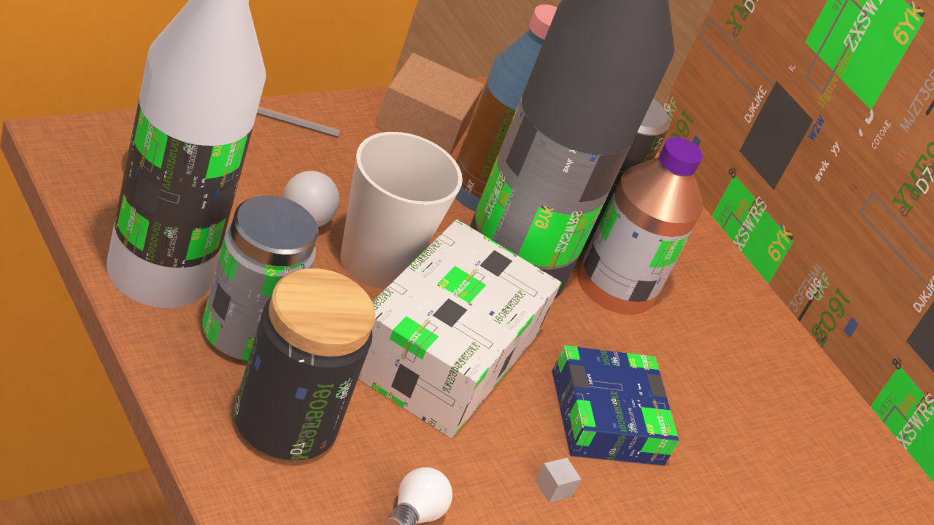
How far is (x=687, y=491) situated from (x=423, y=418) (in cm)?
19.8

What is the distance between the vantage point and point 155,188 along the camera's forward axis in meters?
1.014

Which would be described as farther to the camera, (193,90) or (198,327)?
(198,327)

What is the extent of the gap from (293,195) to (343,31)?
59.0 centimetres

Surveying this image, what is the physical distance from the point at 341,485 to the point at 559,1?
2.486 metres

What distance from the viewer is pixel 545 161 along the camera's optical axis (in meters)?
1.108

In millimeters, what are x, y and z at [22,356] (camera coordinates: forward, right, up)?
(1839, -530, -112)

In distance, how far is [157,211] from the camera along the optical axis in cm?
102.4

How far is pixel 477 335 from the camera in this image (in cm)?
106.8

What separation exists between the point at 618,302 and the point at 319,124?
289mm

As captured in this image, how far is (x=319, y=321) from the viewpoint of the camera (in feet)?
3.116

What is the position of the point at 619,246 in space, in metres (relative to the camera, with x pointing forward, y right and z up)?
(1.188, 0.118, 0.013)

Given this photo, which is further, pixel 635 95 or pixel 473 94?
pixel 473 94

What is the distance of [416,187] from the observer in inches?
46.05

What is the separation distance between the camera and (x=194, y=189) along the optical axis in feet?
3.320

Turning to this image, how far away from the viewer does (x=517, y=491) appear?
1.056 m

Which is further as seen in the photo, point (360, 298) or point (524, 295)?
point (524, 295)
